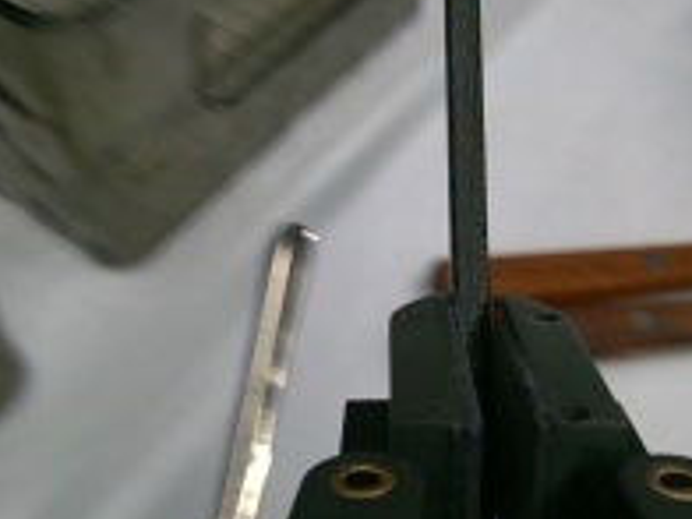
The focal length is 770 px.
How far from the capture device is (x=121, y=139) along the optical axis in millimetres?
172

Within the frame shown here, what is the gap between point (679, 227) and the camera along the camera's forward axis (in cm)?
22.8

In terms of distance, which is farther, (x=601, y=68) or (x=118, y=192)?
(x=601, y=68)

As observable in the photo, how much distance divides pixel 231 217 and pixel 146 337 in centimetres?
4.2

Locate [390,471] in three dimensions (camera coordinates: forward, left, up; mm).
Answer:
(68, -4, -19)

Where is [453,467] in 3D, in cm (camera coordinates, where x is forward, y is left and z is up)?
(7.3, -1.1, -2.0)

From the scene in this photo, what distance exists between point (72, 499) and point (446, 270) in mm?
107

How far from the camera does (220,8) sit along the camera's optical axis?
0.176 m

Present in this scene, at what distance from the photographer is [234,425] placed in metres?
0.181

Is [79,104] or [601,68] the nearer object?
[79,104]

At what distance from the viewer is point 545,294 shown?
0.646ft

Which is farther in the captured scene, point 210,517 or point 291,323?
point 291,323

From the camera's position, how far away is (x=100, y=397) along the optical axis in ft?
0.599

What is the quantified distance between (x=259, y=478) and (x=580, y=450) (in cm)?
11.6

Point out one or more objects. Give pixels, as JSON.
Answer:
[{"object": "thin dark stick", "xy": [467, 100]}]

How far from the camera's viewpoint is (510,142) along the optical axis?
24.3 centimetres

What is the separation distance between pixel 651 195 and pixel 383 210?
0.086 meters

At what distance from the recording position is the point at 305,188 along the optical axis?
22.4cm
